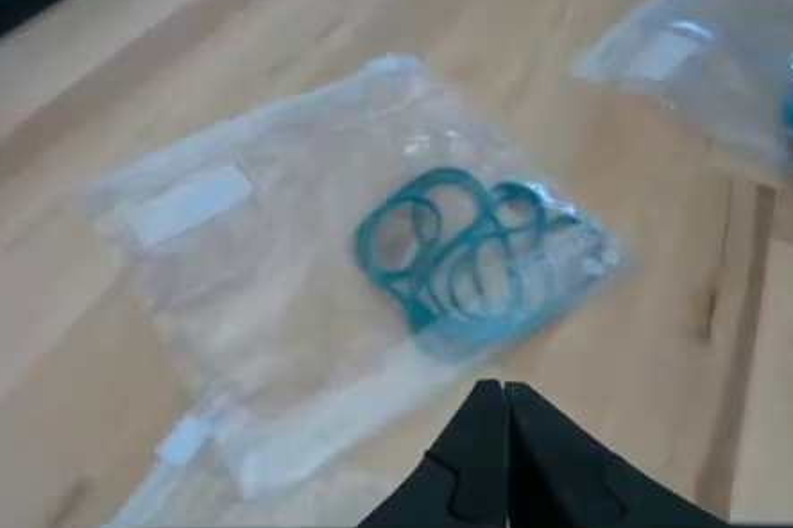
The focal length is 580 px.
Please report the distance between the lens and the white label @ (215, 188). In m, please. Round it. 0.23 meters.
